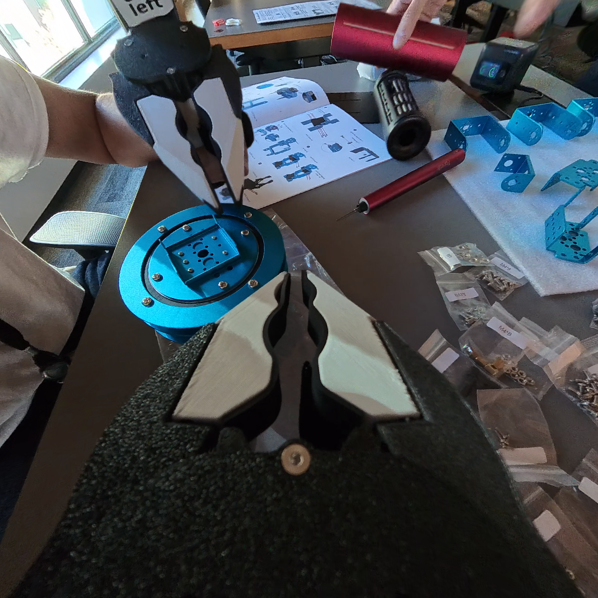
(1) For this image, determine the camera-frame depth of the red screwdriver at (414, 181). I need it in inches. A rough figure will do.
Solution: Maybe 12 inches.
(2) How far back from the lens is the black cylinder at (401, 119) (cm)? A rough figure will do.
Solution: Estimated at 32 centimeters.
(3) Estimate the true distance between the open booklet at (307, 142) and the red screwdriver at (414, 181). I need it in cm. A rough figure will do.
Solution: Around 20 centimeters, point to point.
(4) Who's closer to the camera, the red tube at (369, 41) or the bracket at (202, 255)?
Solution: Closer: the bracket
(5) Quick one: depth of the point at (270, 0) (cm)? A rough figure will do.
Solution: Depth: 109 centimeters.
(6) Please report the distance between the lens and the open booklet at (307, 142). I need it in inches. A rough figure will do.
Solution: It's about 16 inches away.
